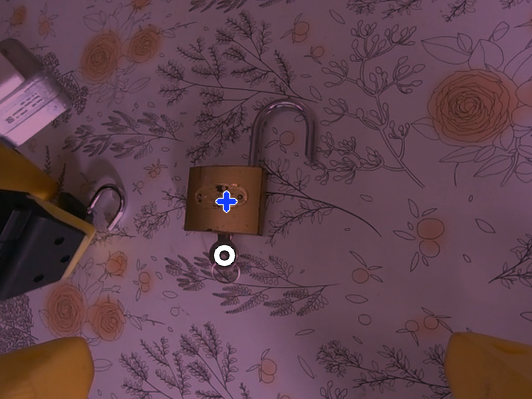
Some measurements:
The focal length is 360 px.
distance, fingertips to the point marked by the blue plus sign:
12.0 cm
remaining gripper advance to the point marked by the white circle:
11.4 cm
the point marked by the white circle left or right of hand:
Left
